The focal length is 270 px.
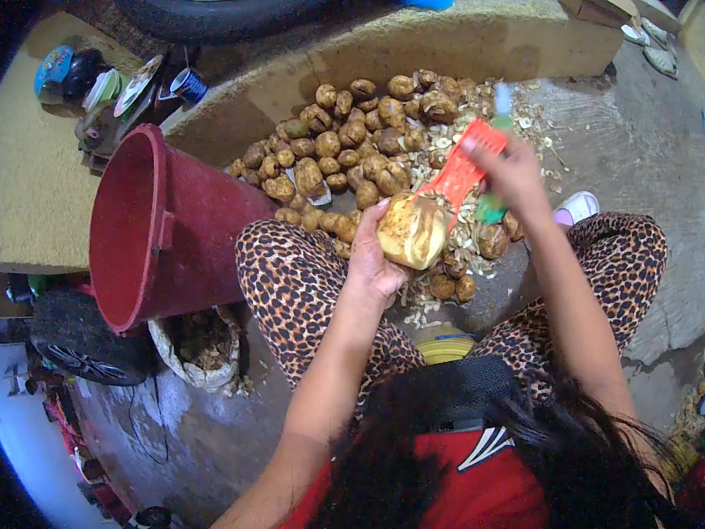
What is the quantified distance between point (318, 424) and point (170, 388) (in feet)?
3.96

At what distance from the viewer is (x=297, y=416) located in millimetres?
296

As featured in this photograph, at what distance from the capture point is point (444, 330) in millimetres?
723

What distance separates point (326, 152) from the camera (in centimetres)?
72.5

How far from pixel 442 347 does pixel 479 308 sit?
0.31 m

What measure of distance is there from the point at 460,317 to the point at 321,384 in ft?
1.74

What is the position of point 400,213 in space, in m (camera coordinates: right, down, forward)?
(0.053, -0.057, 0.299)

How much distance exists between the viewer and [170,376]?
41.31 inches

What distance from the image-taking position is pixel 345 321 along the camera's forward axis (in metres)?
0.31

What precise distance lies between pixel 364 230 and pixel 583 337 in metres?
0.27

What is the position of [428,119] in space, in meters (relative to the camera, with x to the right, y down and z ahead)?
(0.200, -0.399, 0.653)

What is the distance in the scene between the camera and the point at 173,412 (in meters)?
1.01

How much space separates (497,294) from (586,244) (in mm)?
387

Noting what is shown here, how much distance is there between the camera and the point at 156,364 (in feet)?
3.66

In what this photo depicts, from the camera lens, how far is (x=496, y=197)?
262mm

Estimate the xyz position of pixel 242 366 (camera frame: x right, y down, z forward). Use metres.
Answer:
(-0.402, 0.362, 0.876)

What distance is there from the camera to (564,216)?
54.0 centimetres

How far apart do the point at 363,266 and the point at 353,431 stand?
18.4 centimetres
